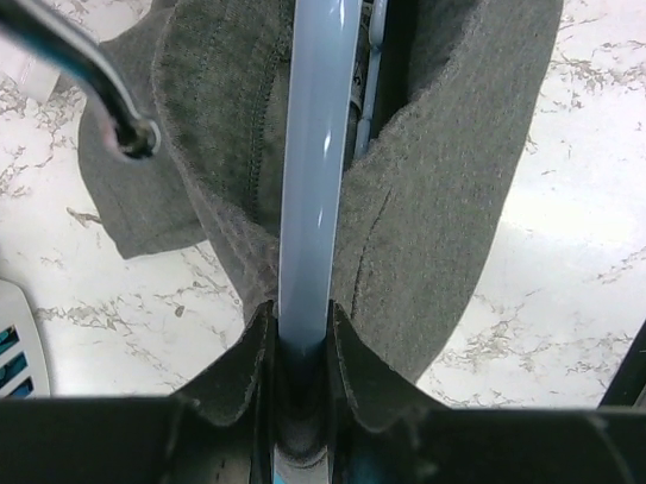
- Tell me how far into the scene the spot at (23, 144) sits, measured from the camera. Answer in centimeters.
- roughly 30.5 centimeters
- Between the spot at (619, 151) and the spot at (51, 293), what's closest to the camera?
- the spot at (619, 151)
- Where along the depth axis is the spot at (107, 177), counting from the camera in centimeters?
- roughly 27.1 centimeters
